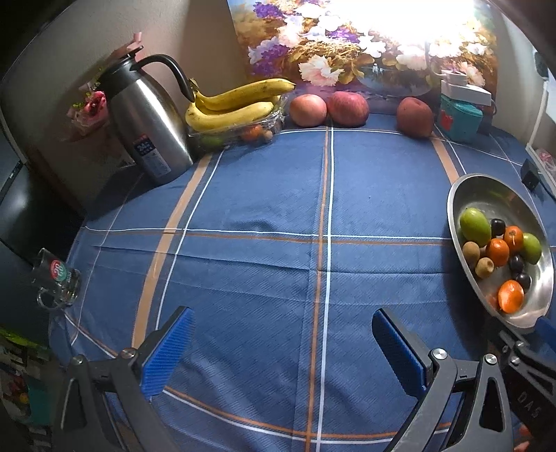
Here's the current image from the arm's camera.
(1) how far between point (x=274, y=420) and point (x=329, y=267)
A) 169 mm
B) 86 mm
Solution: A) 169 mm
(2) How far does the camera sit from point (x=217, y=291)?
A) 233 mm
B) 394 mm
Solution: A) 233 mm
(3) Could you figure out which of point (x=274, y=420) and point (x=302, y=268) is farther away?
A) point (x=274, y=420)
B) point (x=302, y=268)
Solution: B) point (x=302, y=268)
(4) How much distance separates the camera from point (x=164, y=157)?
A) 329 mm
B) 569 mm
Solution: A) 329 mm
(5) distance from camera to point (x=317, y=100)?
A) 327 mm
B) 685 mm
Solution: A) 327 mm
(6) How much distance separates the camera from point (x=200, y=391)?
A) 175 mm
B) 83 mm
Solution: A) 175 mm
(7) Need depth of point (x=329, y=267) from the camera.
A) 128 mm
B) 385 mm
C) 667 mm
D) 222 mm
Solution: D) 222 mm
